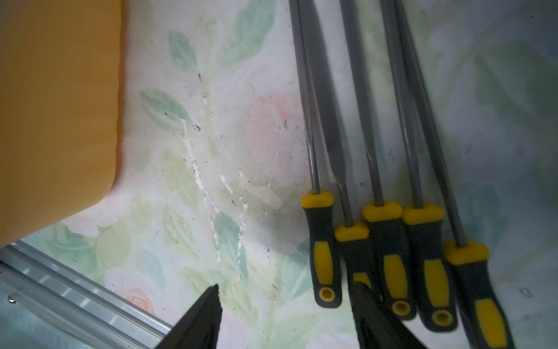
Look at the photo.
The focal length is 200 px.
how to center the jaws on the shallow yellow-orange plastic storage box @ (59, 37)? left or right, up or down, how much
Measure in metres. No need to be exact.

Adjust 0.09 m to the left and 0.10 m up.

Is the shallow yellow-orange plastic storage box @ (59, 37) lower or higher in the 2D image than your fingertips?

The shallow yellow-orange plastic storage box @ (59, 37) is higher in the 2D image.

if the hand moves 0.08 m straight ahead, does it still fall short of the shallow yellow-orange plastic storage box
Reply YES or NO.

NO

